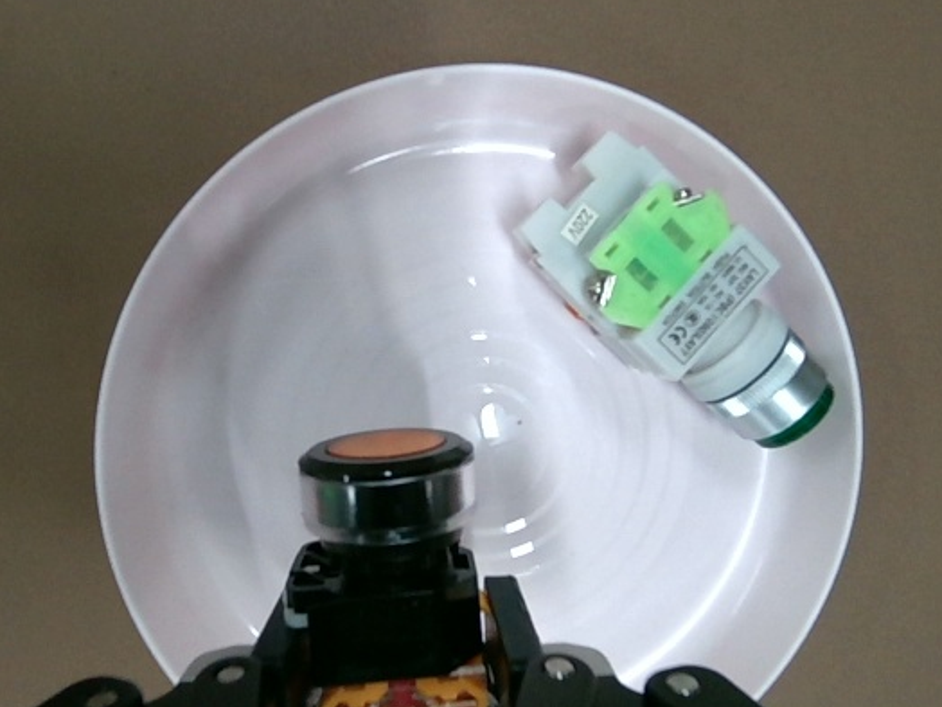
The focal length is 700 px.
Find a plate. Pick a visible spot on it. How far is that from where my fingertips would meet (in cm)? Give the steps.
Where the fingertips would meet: at (404, 610), depth ≈ 16.4 cm
Plate: at (344, 286), depth ≈ 17.3 cm
Forward = object depth - fingertip depth = 17.3 - 16.4 = 0.9 cm
Right of the fingertips ≈ -1.6 cm
Down from the fingertips ≈ -7.7 cm
Total distance = √(forward² + right² + down²) = √(0.9² + (-1.6)² + (-7.7)²) = 7.9 cm
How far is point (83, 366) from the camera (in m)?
0.172
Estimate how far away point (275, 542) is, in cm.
17.6
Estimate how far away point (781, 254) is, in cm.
16.8
